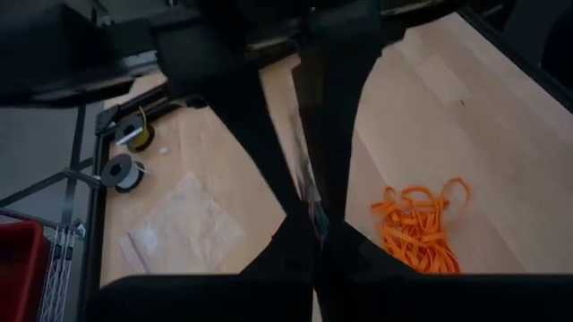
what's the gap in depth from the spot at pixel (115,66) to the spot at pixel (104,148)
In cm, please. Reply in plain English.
The depth of the spot at pixel (104,148) exceeds that of the spot at pixel (115,66) by 50.3 cm.

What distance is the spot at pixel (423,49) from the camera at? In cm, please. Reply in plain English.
From the lens, the spot at pixel (423,49) is about 48.4 cm away.

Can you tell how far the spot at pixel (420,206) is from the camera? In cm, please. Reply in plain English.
Looking through the camera, the spot at pixel (420,206) is about 36.6 cm away.

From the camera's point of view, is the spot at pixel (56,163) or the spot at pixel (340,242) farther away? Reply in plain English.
When the spot at pixel (340,242) and the spot at pixel (56,163) are compared by camera distance, the farther is the spot at pixel (56,163).

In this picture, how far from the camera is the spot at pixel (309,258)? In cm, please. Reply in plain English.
The spot at pixel (309,258) lies at roughly 6.6 cm from the camera.

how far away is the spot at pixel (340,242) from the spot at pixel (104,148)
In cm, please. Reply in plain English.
distance from the spot at pixel (104,148) to the spot at pixel (340,242) is roughly 66.0 cm

